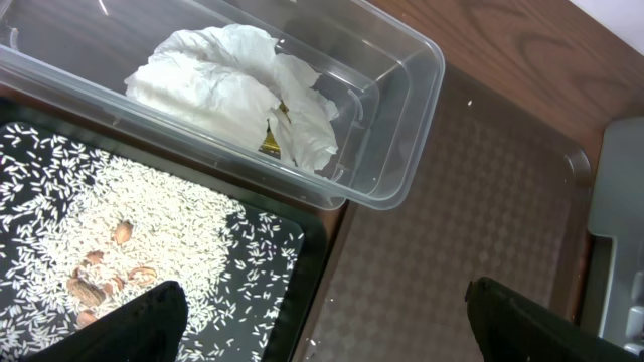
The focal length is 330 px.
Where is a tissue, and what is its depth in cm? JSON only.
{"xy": [215, 78], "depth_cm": 22.1}
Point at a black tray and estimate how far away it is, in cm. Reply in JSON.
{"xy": [300, 222], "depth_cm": 29.9}
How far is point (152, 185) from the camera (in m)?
0.26
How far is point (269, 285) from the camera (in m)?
0.29
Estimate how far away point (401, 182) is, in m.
0.22
